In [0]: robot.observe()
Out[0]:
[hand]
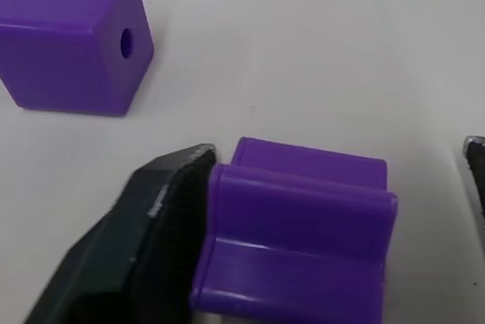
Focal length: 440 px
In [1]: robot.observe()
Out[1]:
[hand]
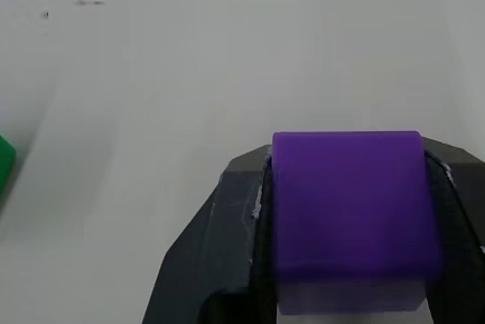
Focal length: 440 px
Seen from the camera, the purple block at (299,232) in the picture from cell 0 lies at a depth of 7 cm.
